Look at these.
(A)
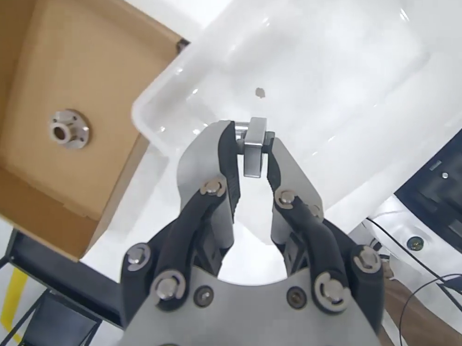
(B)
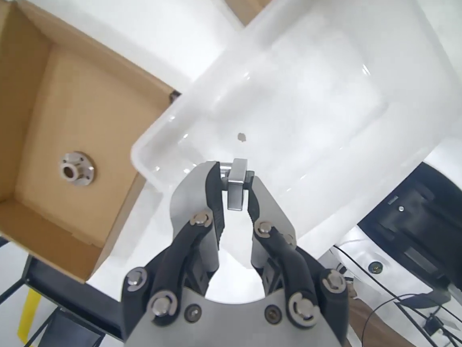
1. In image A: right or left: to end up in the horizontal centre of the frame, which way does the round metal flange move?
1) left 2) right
2
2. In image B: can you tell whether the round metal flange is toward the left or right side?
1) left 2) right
1
